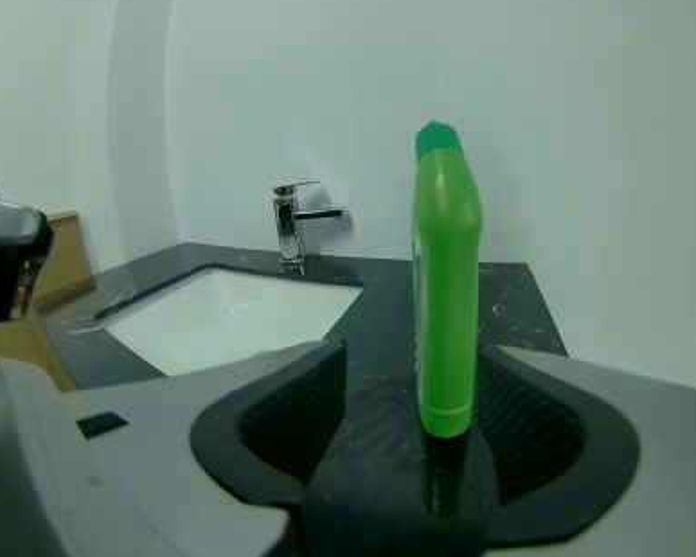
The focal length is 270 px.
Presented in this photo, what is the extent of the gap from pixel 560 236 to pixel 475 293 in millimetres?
415

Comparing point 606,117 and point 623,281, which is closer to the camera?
point 606,117

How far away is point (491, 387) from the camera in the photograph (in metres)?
0.08

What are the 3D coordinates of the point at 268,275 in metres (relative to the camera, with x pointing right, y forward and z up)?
(-0.167, 0.592, 0.003)

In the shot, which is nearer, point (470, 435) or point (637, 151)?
point (470, 435)

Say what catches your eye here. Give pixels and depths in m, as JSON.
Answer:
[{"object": "bottle", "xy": [445, 279], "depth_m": 0.145}, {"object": "white wall", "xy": [601, 27], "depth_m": 0.207}]

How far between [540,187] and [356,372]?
17.00 inches

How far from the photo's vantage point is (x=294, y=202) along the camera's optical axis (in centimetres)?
56.1

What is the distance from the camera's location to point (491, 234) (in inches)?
18.21

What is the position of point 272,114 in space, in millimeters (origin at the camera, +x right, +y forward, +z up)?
(-193, 564, 367)

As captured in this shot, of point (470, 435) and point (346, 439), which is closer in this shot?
point (470, 435)

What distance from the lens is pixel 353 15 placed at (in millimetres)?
397

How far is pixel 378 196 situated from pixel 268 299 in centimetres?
29.0

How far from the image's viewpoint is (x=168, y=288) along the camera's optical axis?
578mm

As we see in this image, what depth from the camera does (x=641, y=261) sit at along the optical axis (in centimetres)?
34.6

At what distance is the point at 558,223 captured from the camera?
39.8 centimetres

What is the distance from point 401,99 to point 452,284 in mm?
447

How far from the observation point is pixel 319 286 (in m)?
0.53
